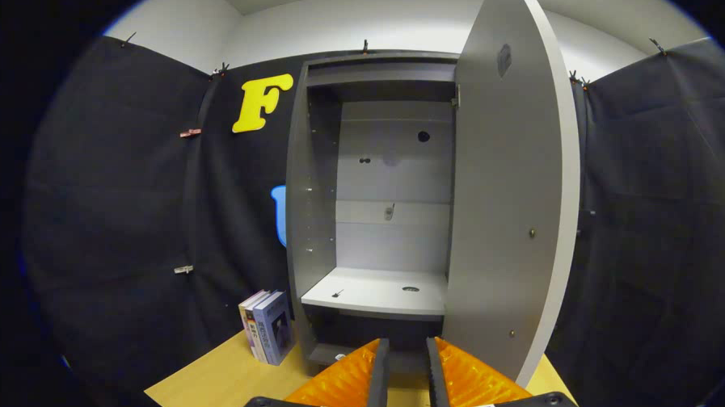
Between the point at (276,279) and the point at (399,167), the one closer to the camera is the point at (399,167).
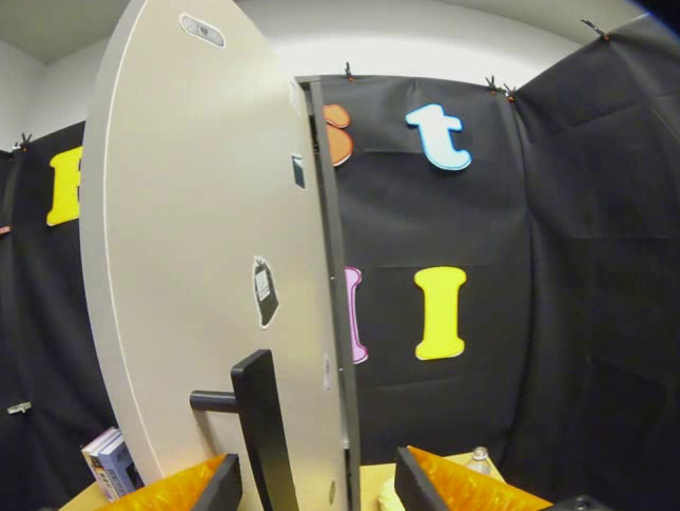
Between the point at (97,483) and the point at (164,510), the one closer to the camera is the point at (164,510).
